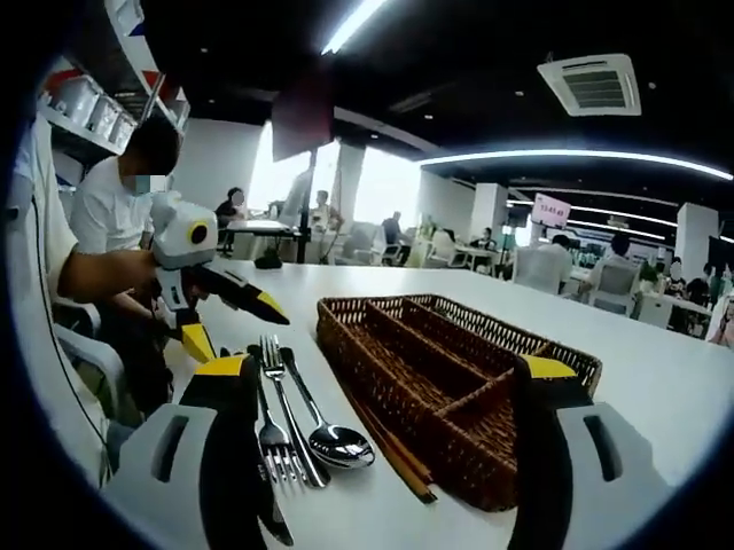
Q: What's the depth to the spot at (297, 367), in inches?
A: 10.0
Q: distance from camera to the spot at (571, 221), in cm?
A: 397.9
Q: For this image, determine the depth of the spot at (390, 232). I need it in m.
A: 4.261
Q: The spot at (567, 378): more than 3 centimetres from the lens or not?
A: Yes.
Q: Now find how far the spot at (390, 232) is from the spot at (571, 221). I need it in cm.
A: 394.1
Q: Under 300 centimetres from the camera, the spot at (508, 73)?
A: Yes.
